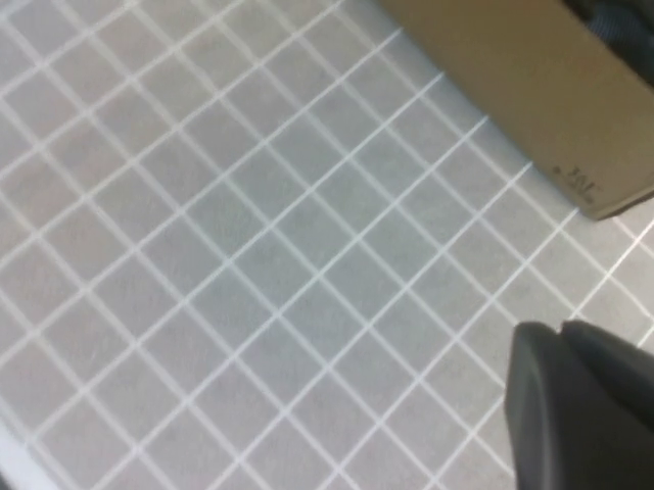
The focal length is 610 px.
**Question:** Estimate how far from the lens the gridded mat at (x=257, y=256) is.
**Answer:** About 42.0 cm.

**Question:** How far off is point (x=325, y=311) from whoever took this picture?
**Answer:** About 41.5 cm.

**Question:** what depth is point (x=15, y=289) at
**Answer:** About 39.1 cm.

